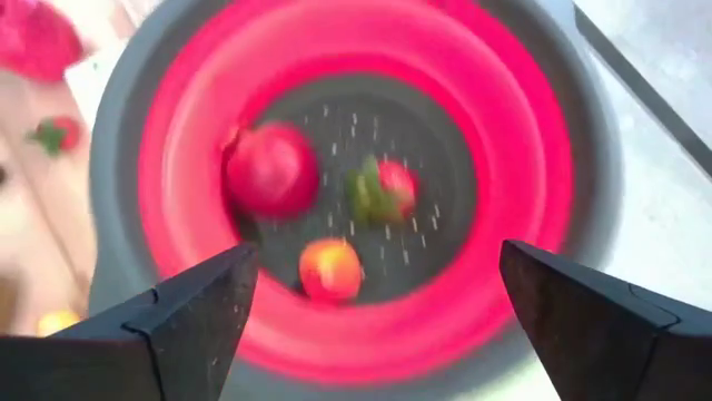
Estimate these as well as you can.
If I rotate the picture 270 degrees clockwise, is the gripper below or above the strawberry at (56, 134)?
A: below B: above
B: above
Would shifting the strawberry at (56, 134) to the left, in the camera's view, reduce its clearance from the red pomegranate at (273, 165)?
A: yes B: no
B: no
